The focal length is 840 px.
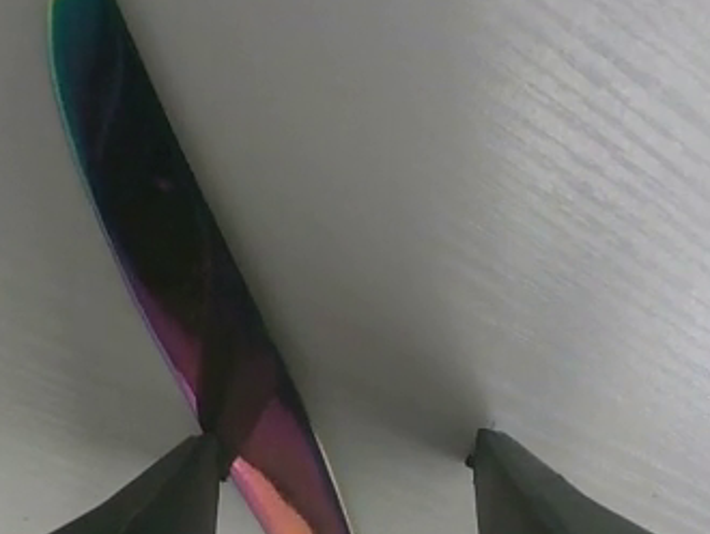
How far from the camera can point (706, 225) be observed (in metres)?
0.129

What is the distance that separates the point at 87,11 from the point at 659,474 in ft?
0.402

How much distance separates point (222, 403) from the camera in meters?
0.141

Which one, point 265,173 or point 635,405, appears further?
point 635,405

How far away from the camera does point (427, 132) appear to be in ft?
0.396

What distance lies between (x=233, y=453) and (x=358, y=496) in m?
0.025

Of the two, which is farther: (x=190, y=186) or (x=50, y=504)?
(x=50, y=504)

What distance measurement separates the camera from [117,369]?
13.7cm

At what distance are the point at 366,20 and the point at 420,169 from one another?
0.022 meters

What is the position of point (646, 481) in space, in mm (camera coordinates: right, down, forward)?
(54, 40, 153)

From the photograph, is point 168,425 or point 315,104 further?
point 168,425

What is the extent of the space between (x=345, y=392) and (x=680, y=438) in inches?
2.42

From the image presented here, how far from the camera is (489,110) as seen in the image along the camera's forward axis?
0.119 metres

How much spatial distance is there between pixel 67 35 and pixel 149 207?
25mm

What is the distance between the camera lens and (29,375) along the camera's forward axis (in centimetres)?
13.7

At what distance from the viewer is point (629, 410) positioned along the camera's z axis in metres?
0.145

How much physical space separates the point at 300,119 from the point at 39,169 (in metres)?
0.038

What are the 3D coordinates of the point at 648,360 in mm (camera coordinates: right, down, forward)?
(49, 16, 140)

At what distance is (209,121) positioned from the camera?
0.389 ft

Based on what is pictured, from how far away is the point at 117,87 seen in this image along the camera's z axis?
0.115m

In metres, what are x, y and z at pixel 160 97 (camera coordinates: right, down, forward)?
(-0.027, -0.023, 0.117)
